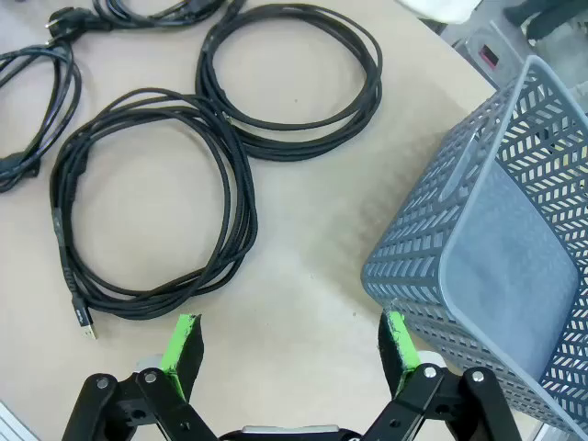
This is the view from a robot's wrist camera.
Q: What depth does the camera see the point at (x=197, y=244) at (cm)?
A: Around 24.4 centimetres
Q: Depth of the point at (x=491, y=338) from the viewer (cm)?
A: Around 27.9 centimetres
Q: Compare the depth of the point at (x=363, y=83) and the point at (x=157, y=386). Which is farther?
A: The point at (x=363, y=83)
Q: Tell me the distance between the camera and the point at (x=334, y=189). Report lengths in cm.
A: Around 27.0 centimetres
